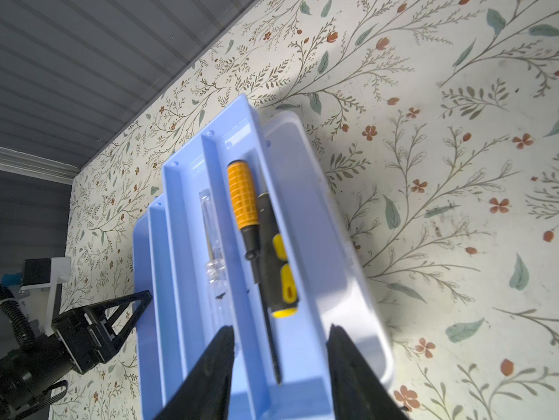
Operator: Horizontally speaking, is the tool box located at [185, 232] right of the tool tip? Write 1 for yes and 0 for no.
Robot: 0
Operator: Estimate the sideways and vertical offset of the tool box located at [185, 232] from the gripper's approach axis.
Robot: left by 4.7 in, down by 3.0 in
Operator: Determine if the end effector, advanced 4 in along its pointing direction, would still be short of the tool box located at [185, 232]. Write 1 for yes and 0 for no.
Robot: 1
